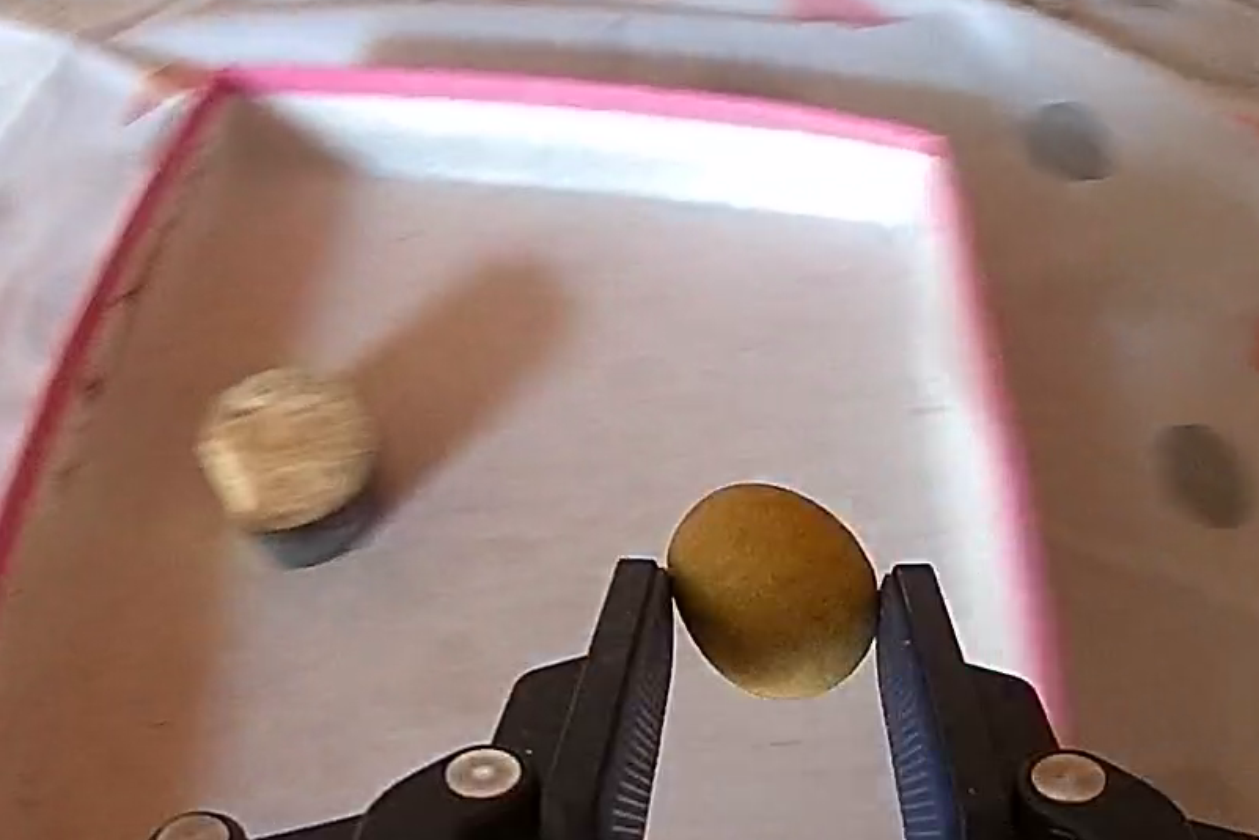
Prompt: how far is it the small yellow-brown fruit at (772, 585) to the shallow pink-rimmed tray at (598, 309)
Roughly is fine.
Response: 12cm

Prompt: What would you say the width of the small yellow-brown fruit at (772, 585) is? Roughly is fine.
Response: 2cm wide.

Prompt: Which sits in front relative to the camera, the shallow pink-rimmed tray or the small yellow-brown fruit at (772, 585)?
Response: The small yellow-brown fruit, I think.

